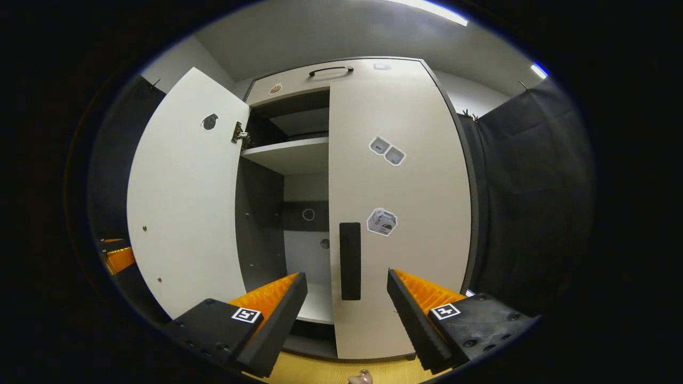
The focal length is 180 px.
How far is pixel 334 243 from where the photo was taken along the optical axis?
0.819 ft

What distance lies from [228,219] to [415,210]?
1.188 feet

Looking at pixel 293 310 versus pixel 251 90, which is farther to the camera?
pixel 251 90

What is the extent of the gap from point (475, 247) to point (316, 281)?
19.60 inches

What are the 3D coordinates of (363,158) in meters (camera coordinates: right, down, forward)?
(0.033, -0.070, 0.266)

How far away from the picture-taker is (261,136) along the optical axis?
0.424 m

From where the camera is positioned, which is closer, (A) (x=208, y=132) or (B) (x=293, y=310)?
(B) (x=293, y=310)

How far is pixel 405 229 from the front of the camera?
24.3 centimetres

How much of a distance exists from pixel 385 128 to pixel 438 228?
0.679 feet

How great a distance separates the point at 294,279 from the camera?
12.7 cm

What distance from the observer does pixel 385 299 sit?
23.4cm

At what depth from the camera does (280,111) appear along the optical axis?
0.401 metres

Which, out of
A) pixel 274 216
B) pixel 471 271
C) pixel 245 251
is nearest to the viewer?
pixel 471 271

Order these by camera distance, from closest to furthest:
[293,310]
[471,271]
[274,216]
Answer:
[293,310]
[471,271]
[274,216]

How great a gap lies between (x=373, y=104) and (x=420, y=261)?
32.5 cm

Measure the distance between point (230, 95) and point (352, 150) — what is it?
0.331 metres

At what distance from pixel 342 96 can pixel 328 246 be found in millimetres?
483

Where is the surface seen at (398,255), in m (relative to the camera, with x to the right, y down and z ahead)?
(0.087, 0.104, 0.241)

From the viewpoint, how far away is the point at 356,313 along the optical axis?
0.777 ft

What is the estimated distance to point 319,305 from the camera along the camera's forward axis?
13.82 inches

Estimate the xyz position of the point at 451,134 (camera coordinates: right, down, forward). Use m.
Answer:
(0.197, -0.128, 0.244)

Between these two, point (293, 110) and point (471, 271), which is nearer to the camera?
point (471, 271)

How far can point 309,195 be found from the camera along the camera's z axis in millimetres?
562
